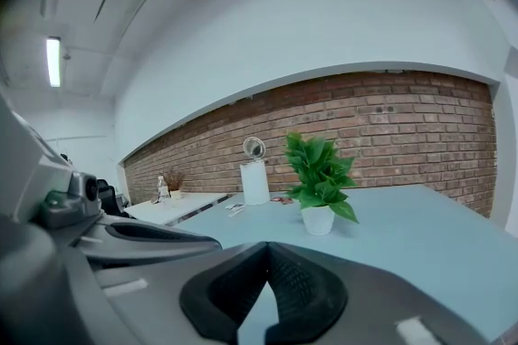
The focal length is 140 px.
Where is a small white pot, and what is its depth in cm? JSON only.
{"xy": [317, 218], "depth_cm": 33.6}
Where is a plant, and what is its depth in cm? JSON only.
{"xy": [174, 178], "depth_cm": 96.1}
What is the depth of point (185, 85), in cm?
89.1
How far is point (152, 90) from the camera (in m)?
1.105
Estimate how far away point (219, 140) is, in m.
0.997
